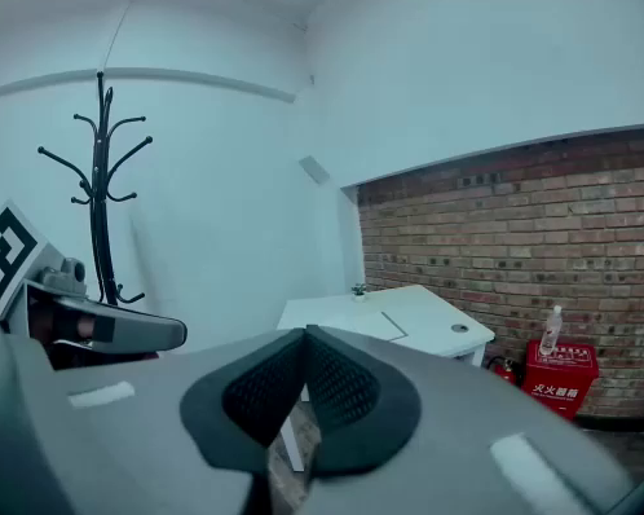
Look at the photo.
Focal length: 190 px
Q: Which is the far one, the surface at (204,196) or the surface at (254,340)?
(1) the surface at (204,196)
(2) the surface at (254,340)
A: 1
Q: Which is the more faraway one, the surface at (243,286) or the surface at (290,291)?
(1) the surface at (290,291)
(2) the surface at (243,286)
A: 1
Q: What's the camera's distance to the surface at (124,233)?
(1) 13.8 cm
(2) 23.1 cm
(3) 64.8 cm
(4) 38.7 cm
A: 3
